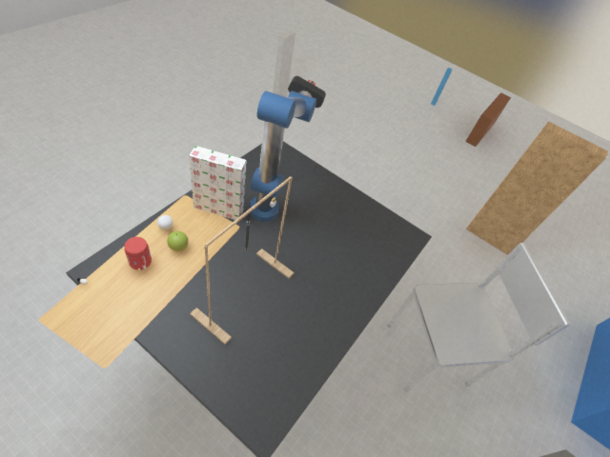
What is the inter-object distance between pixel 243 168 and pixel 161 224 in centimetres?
37.7

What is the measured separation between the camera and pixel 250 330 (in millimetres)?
1329

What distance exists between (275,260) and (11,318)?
64.18 inches

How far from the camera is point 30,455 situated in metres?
1.768

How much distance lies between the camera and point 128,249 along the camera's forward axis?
1324 millimetres

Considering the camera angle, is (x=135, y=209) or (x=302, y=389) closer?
(x=302, y=389)

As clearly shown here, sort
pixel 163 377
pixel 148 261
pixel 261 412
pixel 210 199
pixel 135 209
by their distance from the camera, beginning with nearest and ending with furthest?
pixel 261 412
pixel 148 261
pixel 210 199
pixel 163 377
pixel 135 209

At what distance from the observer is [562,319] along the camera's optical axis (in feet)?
5.421

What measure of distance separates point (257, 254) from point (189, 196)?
1.317 ft

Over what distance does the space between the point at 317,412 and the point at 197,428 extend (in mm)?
606

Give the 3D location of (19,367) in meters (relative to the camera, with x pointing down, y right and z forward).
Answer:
(0.691, -1.423, 1.981)

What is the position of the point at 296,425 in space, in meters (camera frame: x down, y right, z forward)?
(1.001, -0.041, 2.021)

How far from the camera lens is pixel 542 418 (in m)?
2.248

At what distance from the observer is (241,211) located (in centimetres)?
161.3

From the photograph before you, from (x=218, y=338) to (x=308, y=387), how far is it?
326mm

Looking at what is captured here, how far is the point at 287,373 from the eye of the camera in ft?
4.136

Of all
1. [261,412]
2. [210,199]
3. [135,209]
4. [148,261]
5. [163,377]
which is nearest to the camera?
[261,412]

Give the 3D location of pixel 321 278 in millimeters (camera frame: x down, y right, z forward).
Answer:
(189, 63, 1502)

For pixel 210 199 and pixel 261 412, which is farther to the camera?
pixel 210 199

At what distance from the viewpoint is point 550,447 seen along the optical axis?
215.3cm

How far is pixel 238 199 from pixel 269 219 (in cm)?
16.9

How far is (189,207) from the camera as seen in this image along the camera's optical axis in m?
1.610
